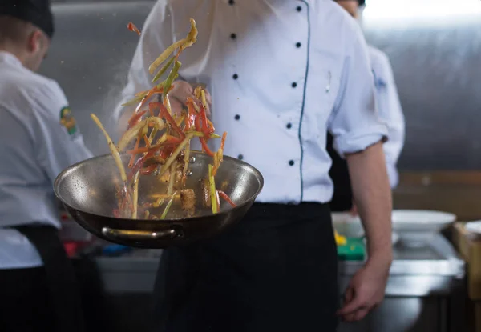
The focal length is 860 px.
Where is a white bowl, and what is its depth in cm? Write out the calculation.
Position in the image: (419, 226)
Edges: (393, 230), (455, 219)
Size in pixels = √((455 - 393)² + (230 - 219)²) = 63 px
Real size ≈ 16.8 cm
Distance = focal length · real size / size in pixels = 860 · 16.8 / 63 = 229.3 cm
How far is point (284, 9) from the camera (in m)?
1.662
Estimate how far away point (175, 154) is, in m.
1.372
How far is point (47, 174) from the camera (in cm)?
182.2
